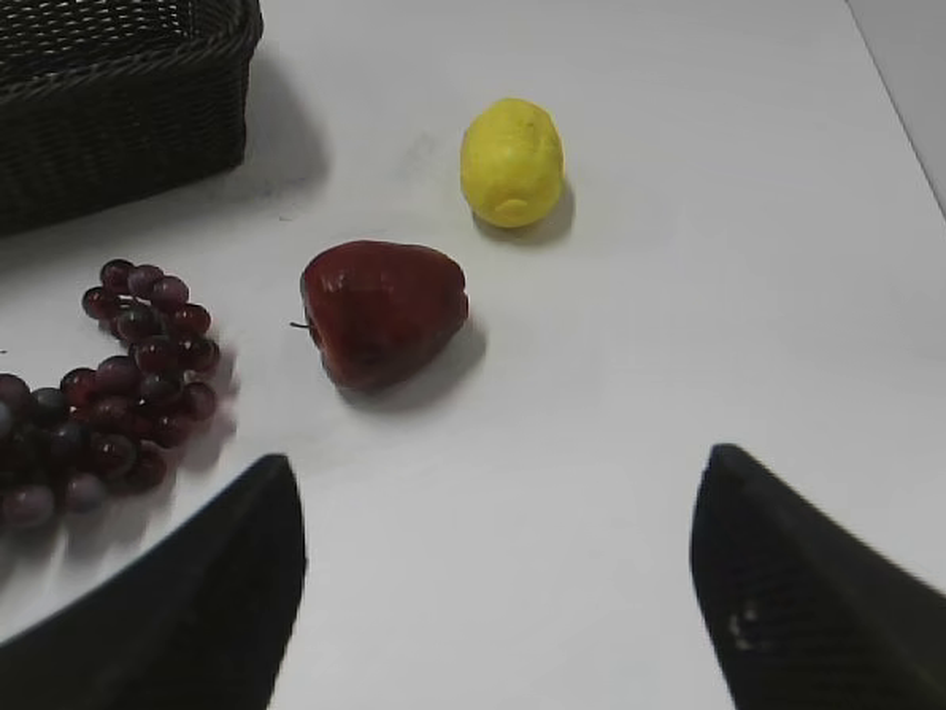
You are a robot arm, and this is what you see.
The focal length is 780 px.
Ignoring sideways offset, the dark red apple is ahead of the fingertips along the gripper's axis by 234 millimeters.
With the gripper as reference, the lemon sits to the right.
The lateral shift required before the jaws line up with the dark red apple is 51 millimeters left.
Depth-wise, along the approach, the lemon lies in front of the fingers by 333 millimeters.
